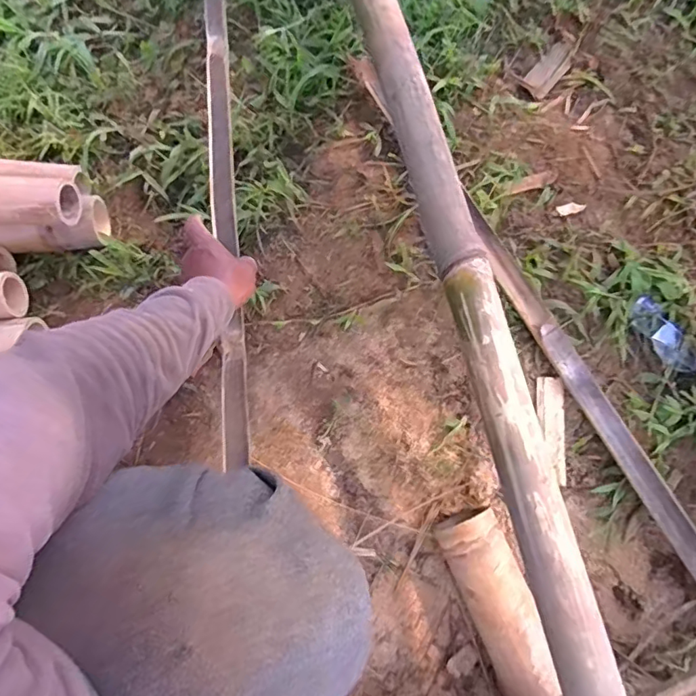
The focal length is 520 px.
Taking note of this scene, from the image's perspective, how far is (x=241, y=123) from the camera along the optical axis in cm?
77.2

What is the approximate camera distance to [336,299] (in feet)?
2.278

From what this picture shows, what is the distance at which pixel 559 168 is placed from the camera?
0.765 m

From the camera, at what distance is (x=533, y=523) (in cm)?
46.0

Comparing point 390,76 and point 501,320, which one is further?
point 390,76

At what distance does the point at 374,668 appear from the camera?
23.25 inches

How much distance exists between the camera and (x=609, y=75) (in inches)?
31.96

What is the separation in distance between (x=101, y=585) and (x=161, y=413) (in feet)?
1.450

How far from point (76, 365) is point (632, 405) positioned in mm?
636

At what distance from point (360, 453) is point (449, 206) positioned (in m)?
0.312

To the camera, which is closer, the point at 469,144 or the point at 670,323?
the point at 670,323

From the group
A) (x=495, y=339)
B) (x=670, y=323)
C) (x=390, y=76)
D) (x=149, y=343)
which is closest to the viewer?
(x=149, y=343)

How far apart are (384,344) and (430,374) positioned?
0.071 meters

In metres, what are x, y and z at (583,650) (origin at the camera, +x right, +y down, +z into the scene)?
(0.193, 0.247, 0.423)

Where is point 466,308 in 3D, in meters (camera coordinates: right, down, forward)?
(0.121, -0.041, 0.529)

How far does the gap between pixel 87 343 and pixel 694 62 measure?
3.229ft

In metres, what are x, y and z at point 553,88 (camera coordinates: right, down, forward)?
(0.321, -0.405, 0.807)

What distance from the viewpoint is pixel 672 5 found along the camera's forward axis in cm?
84.3

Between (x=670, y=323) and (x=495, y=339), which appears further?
(x=670, y=323)

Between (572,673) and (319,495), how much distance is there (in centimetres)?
31.3

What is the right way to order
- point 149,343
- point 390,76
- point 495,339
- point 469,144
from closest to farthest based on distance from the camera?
point 149,343 < point 495,339 < point 390,76 < point 469,144

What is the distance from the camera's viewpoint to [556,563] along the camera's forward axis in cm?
44.4

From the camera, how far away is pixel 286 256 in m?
0.715
